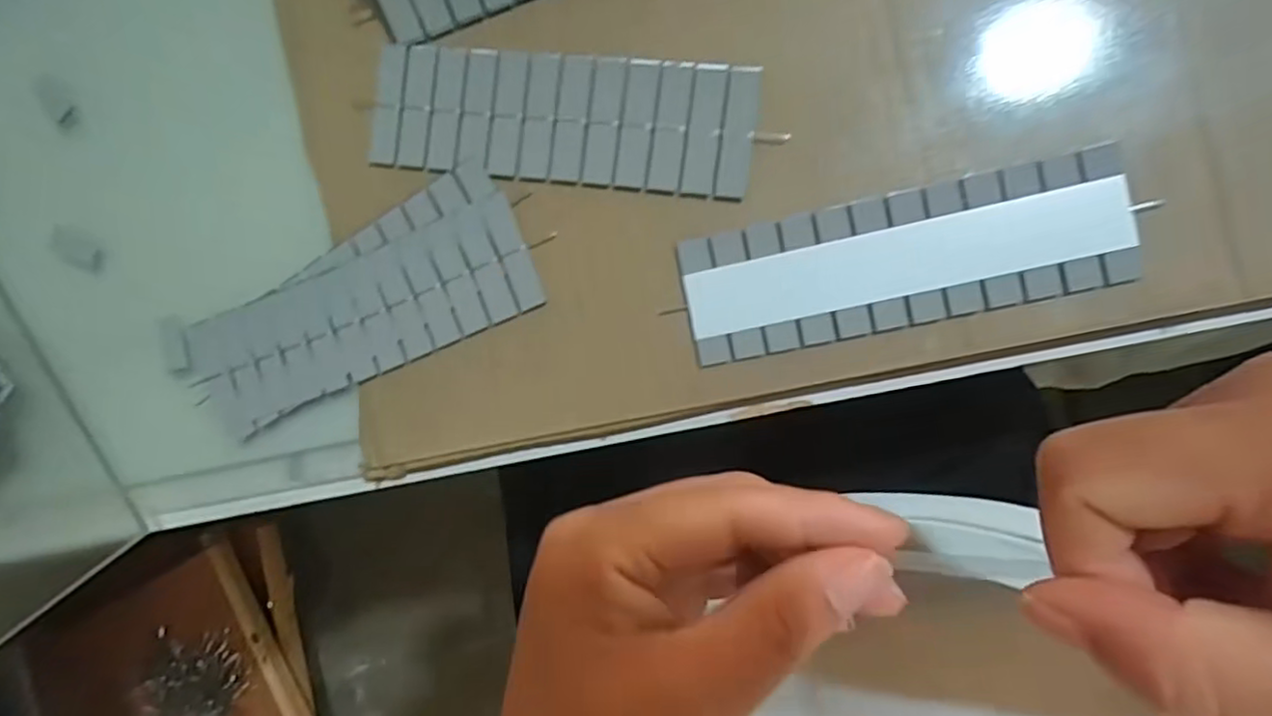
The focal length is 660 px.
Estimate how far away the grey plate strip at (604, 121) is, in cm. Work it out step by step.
Opposite edges: (374, 101), (790, 138)
Real size ≈ 13.4 cm
Size in pixels = √((790 − 374)² + (138 − 101)²) = 418 px
Depth = focal length × real size ÷ size in pixels = 660 × 13.4 ÷ 418 = 21.2 cm
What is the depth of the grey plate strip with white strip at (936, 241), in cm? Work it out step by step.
Opposite edges: (698, 299), (1138, 207)
Real size ≈ 13.5 cm
Size in pixels = √((1138 − 698)² + (299 − 207)²) = 450 px
Depth = focal length × real size ÷ size in pixels = 660 × 13.5 ÷ 450 = 19.8 cm
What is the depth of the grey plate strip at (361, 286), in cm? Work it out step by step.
Opposite edges: (187, 382), (518, 229)
Real size ≈ 12.5 cm
Size in pixels = √((518 − 187)² + (382 − 229)²) = 365 px
Depth = focal length × real size ÷ size in pixels = 660 × 12.5 ÷ 365 = 22.6 cm
